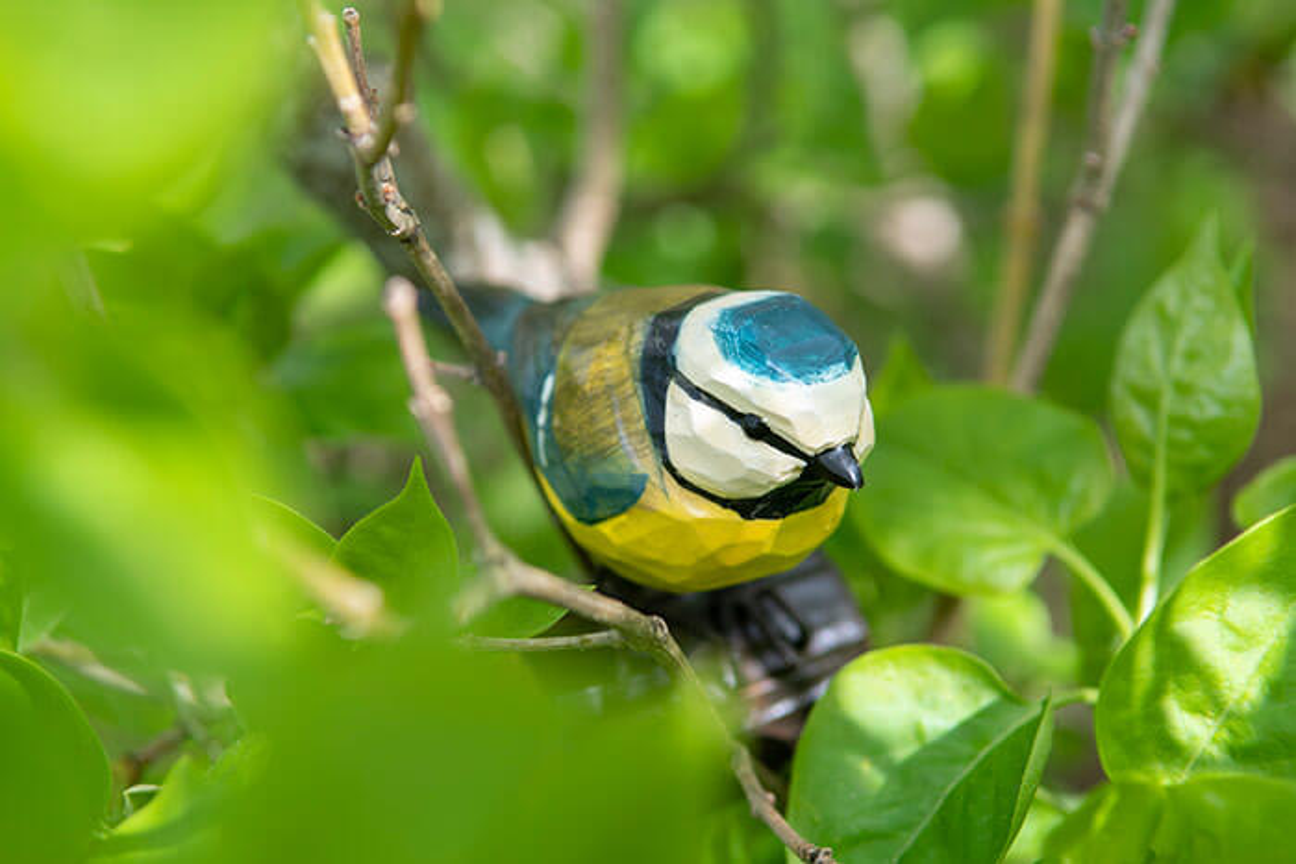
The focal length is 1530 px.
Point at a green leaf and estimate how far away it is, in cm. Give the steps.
Pixel: (1185, 376)
Edges: (1174, 493), (1206, 222)
Size in pixels = √((1206 − 1174)² + (493 − 222)²) = 273 px
Actual size ≈ 5.0 cm
Depth = focal length × actual size / size in pixels = 1530 × 5.0 / 273 = 28.0 cm
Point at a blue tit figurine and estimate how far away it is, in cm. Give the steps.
Pixel: (689, 428)
Edges: (489, 335), (859, 480)
Size in pixels = √((859 − 489)² + (480 − 335)²) = 397 px
Actual size ≈ 6.5 cm
Depth = focal length × actual size / size in pixels = 1530 × 6.5 / 397 = 25.1 cm
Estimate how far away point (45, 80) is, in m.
0.155
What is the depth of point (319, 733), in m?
0.163
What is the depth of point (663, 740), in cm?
16.4
